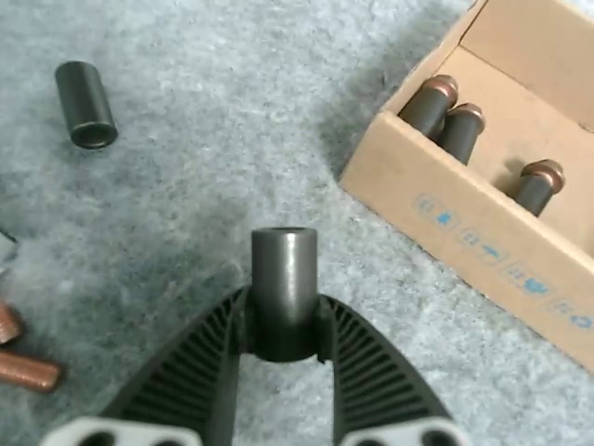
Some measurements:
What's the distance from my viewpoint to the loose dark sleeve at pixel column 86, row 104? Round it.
17 cm.
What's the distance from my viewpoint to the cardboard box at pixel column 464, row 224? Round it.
17 cm.
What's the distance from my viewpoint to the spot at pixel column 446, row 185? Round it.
16 cm.
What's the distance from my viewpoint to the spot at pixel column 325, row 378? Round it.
16 cm.
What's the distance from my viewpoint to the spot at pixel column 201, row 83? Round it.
21 cm.
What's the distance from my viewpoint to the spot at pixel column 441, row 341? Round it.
17 cm.
